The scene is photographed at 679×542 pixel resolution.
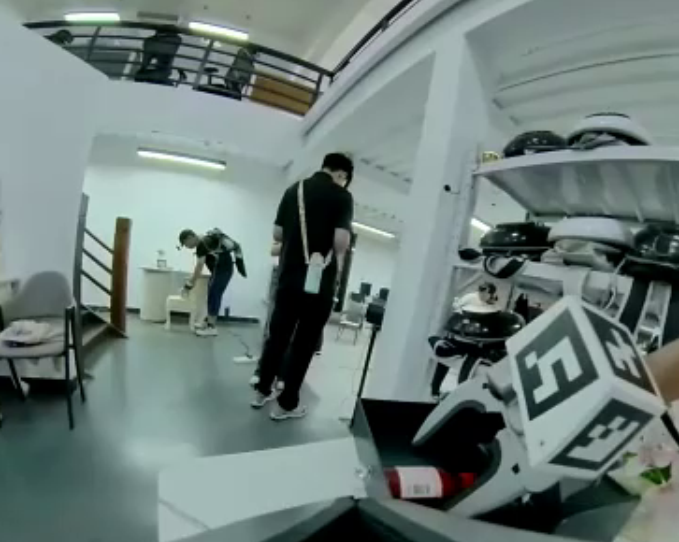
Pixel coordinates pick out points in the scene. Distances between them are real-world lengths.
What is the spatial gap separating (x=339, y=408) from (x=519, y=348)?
216.1cm

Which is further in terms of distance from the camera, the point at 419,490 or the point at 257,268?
the point at 257,268

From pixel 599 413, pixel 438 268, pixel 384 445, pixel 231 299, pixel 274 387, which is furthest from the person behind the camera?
pixel 231 299

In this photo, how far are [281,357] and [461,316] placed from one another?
1.180m

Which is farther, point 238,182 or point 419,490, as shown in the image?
point 238,182

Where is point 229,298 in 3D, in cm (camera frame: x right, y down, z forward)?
(-176.3, 37.9, 440.2)

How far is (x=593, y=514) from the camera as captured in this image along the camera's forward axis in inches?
4.84

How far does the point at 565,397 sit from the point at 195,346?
3407 mm

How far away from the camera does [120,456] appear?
99.9 cm

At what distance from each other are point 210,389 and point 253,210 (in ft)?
10.488

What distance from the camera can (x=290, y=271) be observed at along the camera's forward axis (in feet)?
5.283

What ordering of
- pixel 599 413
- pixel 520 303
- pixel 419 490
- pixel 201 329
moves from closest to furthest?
pixel 599 413
pixel 419 490
pixel 520 303
pixel 201 329

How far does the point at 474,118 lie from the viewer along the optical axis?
1296mm

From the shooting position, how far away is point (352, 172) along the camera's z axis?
1.833 m

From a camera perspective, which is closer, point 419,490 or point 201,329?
point 419,490

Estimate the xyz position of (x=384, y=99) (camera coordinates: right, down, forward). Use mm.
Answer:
(325, -1335, 2143)

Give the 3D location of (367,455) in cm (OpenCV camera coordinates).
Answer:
(3.0, 19.6, 25.8)

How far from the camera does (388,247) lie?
6.053 m

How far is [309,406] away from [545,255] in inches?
72.98

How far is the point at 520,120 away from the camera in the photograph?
2.126m

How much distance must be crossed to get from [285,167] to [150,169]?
80.56 inches

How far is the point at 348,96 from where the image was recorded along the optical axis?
2.534 m

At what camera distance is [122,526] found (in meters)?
0.625
